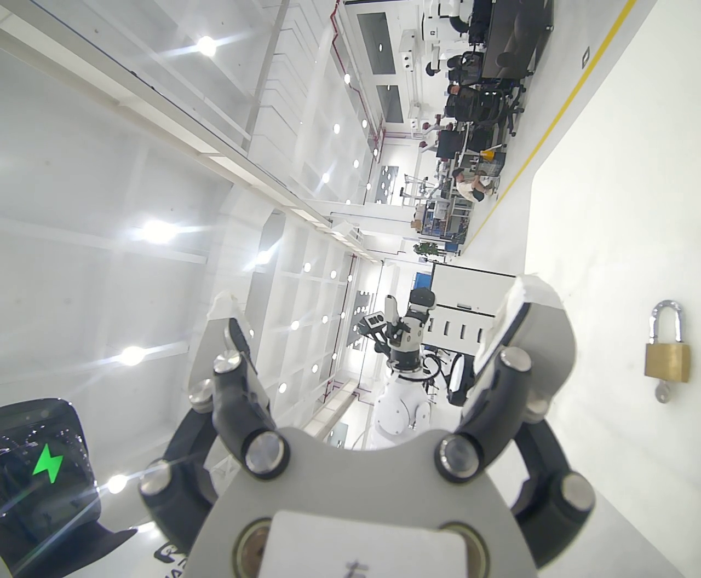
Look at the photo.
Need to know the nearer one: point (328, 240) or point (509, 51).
Point (509, 51)
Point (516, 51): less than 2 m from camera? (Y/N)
N
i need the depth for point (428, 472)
Approximately 0.06 m
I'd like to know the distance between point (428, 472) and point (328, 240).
Approximately 6.97 m
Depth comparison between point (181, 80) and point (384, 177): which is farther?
Point (384, 177)
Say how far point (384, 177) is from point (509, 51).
Approximately 4.93 m
